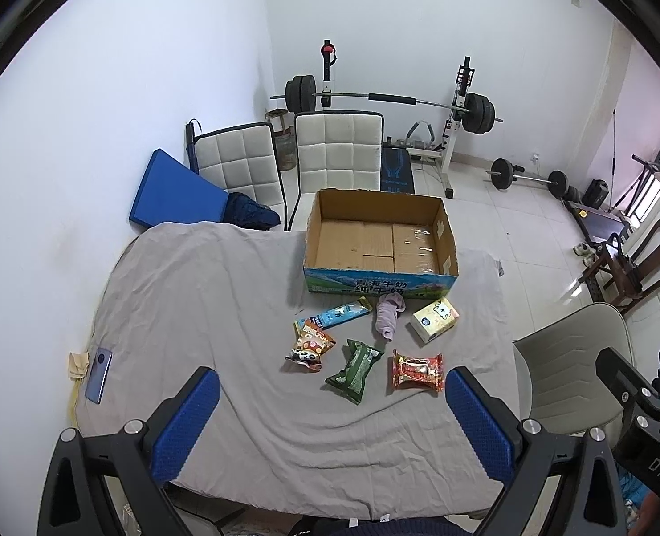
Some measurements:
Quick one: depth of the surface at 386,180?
approximately 5.8 feet
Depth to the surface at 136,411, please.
approximately 1.5 feet
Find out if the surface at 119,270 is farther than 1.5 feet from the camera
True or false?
true
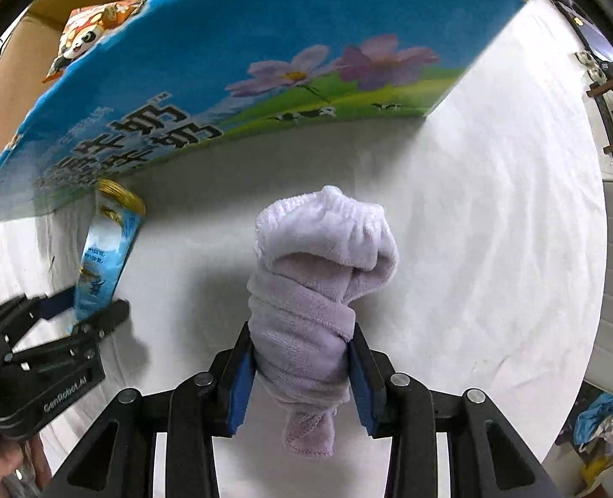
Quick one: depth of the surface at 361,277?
approximately 0.3 feet
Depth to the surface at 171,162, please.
approximately 0.5 feet
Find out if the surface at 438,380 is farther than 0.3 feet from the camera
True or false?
true
